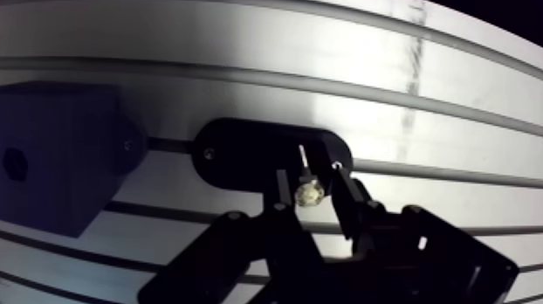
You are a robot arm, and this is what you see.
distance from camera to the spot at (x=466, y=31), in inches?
8.2 inches
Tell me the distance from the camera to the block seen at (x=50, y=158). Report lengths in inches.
5.4 inches
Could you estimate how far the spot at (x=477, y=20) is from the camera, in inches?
8.1 inches
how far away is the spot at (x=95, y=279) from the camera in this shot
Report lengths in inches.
9.4 inches
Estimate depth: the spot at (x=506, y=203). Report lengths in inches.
9.9 inches
